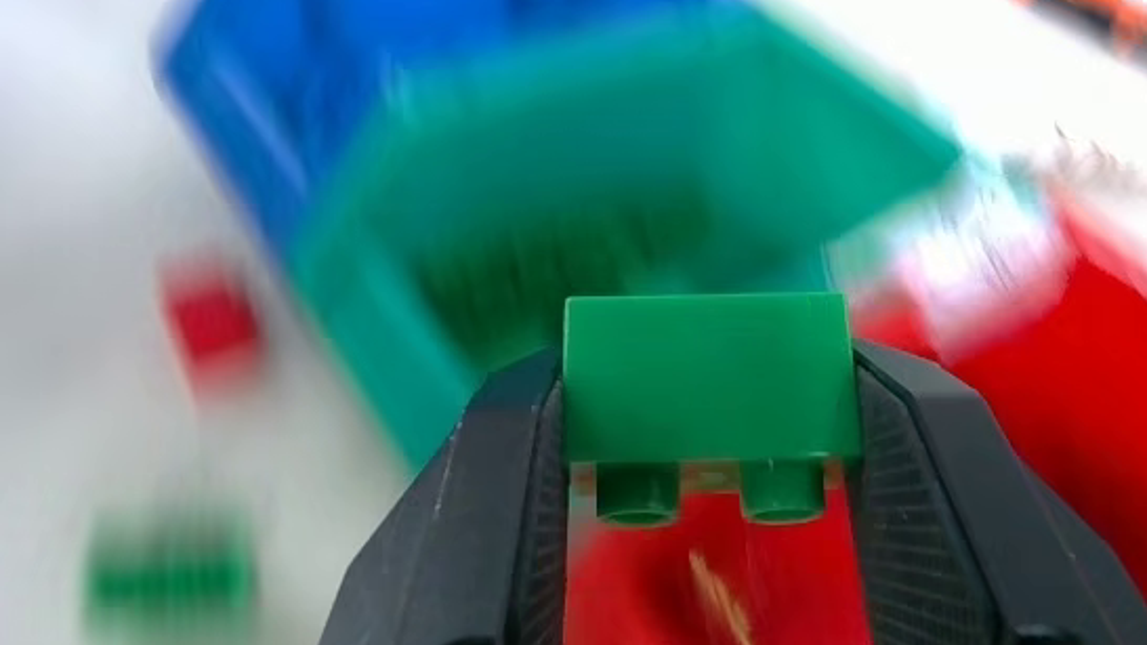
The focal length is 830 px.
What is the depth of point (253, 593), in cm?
20.6
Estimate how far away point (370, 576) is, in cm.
6.3
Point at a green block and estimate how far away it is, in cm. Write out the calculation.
Pixel: (679, 379)
Endpoints: (566, 412), (856, 406)
Size in the image = √((856 - 566)² + (412 - 406)²) = 290 px
Actual size ≈ 3.1 cm
Depth = focal length × actual size / size in the image = 830 × 3.1 / 290 = 8.9 cm
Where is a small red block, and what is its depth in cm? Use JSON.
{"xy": [206, 305], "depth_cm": 23.8}
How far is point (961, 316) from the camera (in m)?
0.201
